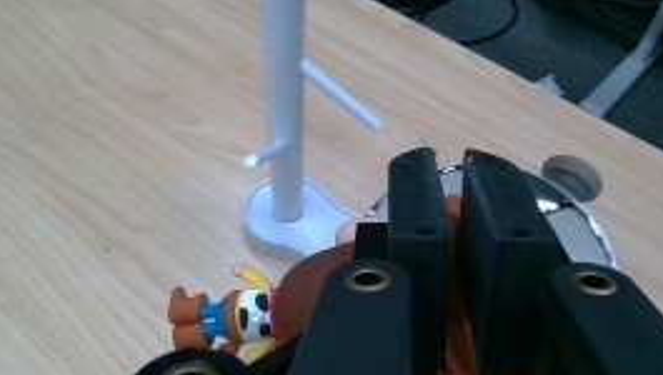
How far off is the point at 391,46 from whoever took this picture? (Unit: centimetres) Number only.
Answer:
51.0
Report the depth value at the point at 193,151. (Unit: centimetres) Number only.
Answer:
42.0
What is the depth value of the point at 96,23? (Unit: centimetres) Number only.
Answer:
51.3
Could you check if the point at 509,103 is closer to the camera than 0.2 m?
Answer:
no
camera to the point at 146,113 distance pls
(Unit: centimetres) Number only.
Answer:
44.3
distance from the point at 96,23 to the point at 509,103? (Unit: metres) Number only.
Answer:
0.375
